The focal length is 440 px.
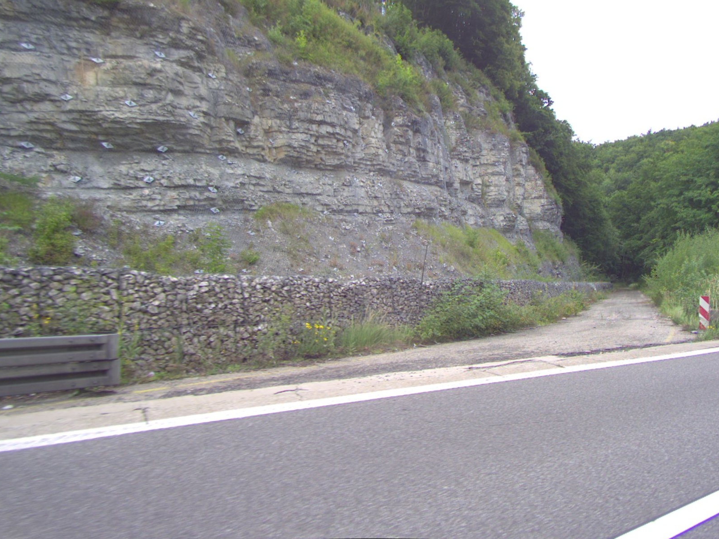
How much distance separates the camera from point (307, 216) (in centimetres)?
1843

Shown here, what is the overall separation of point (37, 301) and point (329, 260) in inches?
435

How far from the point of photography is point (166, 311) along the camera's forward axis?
744 centimetres

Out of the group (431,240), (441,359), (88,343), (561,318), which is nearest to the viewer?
(88,343)

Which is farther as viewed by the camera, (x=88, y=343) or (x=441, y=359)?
(x=441, y=359)

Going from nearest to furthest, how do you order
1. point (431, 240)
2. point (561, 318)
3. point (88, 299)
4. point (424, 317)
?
point (88, 299) → point (424, 317) → point (561, 318) → point (431, 240)

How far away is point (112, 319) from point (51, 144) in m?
10.5

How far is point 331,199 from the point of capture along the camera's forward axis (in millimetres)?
20144

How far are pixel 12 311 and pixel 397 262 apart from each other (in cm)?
1528

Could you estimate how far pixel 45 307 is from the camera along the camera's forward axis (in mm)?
6559

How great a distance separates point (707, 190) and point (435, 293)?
4982cm

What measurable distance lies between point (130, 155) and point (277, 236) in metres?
5.46

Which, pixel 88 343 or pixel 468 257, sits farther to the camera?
pixel 468 257

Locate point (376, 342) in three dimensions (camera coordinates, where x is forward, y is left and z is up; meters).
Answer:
(9.90, -0.40, -1.59)

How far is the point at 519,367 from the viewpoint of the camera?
7496mm

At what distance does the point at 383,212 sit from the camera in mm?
22568

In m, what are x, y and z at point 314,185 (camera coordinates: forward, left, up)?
(19.86, 1.98, 3.59)

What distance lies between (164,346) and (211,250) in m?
6.72

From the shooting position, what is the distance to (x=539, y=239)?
53.4m

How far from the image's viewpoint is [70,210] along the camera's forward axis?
13073 mm

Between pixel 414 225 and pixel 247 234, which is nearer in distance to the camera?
pixel 247 234

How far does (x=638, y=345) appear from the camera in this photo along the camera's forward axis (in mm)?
10507

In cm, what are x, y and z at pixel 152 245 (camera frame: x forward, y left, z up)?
(1365, 624, 68)
